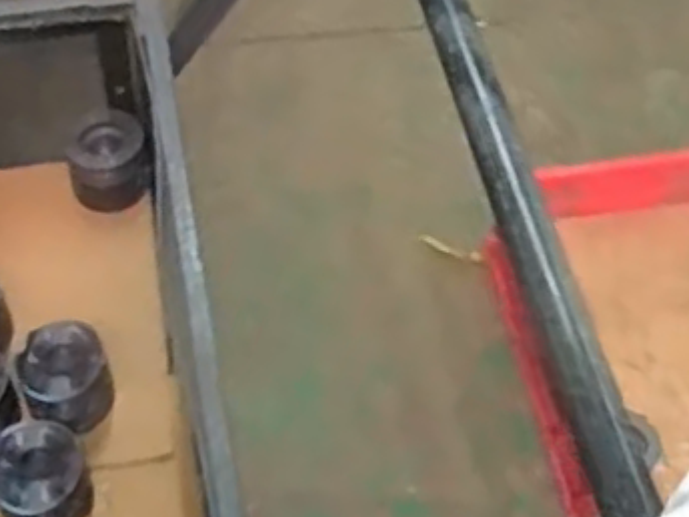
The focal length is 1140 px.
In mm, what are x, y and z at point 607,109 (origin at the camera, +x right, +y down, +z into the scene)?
(383, -223, 1763)

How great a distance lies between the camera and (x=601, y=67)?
182.0cm

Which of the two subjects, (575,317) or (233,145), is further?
(233,145)

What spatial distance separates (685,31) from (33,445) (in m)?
1.302

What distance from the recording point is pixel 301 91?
200.9cm

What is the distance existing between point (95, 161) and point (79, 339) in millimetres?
215

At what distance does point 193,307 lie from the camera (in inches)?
36.87

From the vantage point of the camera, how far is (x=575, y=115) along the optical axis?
175.7cm

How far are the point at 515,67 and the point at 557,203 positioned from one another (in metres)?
0.315

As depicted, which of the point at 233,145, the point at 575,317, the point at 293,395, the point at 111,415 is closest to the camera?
the point at 575,317

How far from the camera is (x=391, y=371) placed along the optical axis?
1569mm

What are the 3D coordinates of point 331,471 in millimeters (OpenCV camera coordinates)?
(-20, 271, 1474)

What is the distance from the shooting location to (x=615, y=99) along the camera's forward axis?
1.773 metres

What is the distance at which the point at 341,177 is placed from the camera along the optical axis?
1.881 metres

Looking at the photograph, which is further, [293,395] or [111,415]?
[293,395]

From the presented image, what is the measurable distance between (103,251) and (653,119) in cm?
94.1

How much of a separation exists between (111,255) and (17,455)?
25.1cm

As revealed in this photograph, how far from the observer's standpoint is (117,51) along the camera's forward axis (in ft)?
3.799

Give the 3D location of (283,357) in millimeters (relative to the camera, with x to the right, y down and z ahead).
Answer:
(-81, 128, 1480)

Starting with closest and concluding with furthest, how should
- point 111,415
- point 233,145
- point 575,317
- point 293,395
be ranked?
point 575,317, point 111,415, point 293,395, point 233,145

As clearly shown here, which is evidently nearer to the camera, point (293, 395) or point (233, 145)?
point (293, 395)

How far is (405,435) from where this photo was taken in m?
1.514

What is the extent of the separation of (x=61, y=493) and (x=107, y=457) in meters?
0.092
